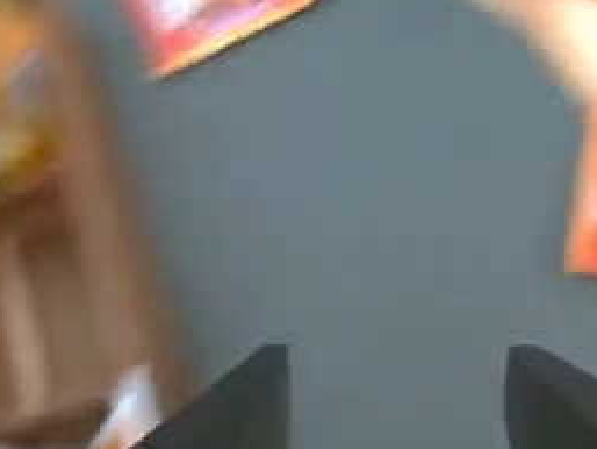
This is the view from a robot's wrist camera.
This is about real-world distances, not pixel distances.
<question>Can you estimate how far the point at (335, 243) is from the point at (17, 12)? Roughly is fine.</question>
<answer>6 inches.</answer>
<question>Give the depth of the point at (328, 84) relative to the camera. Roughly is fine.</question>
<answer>12 inches.</answer>
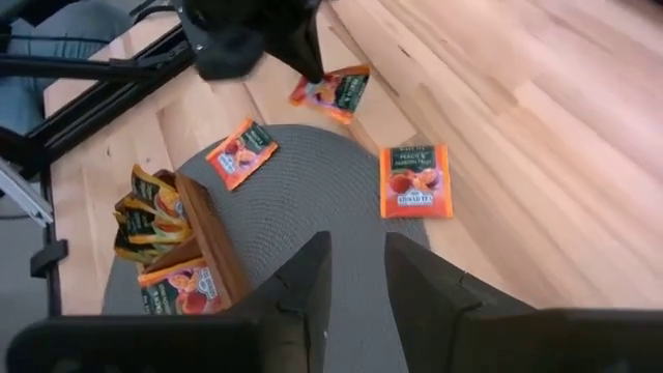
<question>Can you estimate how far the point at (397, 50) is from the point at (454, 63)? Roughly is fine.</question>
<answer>3 inches.</answer>
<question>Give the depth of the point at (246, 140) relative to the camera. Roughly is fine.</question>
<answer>16 inches.</answer>
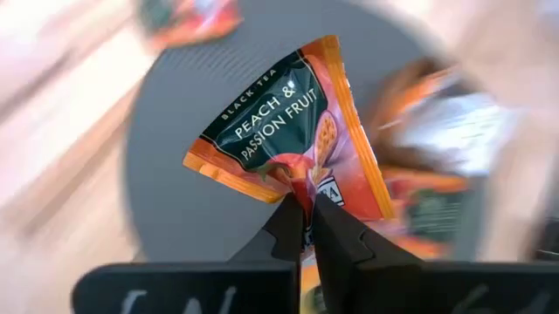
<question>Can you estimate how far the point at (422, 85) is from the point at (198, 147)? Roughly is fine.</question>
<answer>9 inches.</answer>
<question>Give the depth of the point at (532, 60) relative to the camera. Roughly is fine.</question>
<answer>14 inches.</answer>
